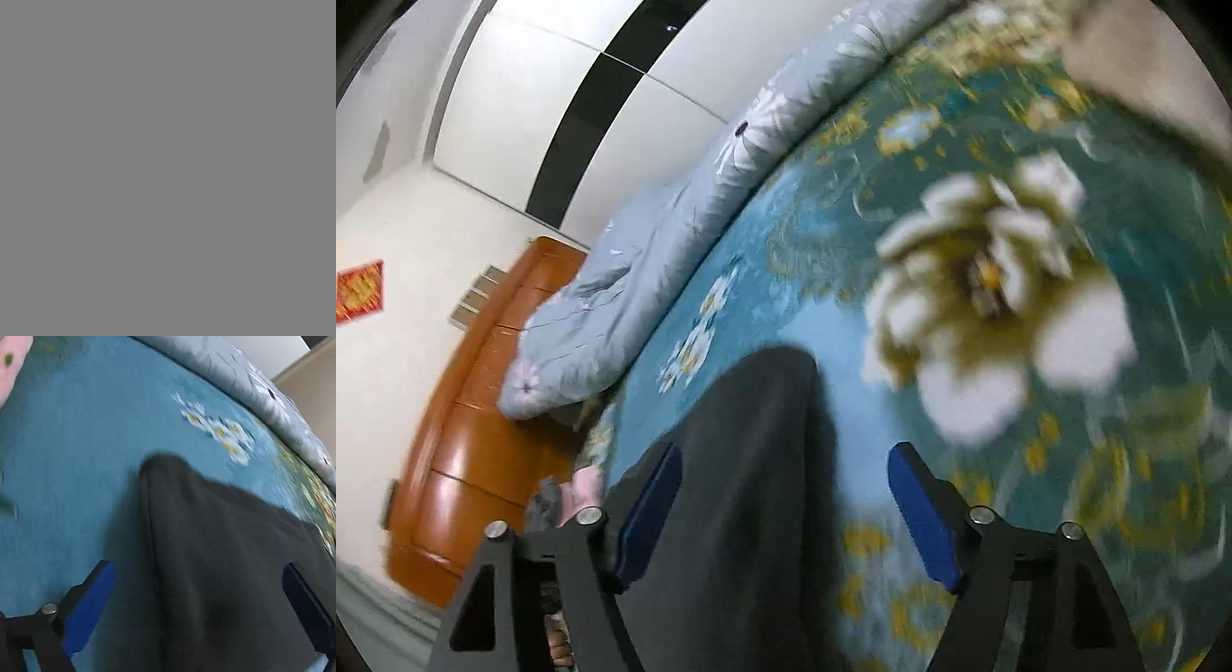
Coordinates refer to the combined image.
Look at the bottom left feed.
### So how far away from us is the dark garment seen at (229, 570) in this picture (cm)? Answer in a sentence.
The camera is 16.3 cm from the dark garment seen at (229, 570).

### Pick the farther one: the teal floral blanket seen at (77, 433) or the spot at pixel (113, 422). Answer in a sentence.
I think the spot at pixel (113, 422).

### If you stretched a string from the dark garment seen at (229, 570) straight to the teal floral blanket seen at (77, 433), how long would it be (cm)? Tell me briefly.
About 18.5 cm.

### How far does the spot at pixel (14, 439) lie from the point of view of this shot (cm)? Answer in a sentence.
The depth is 15.1 cm.

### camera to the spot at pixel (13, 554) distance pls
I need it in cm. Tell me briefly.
Maybe 11.7 cm.

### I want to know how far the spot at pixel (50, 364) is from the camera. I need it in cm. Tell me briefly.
Roughly 21.2 cm from the viewpoint.

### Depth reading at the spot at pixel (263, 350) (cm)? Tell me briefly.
Looks like 144.2 cm.

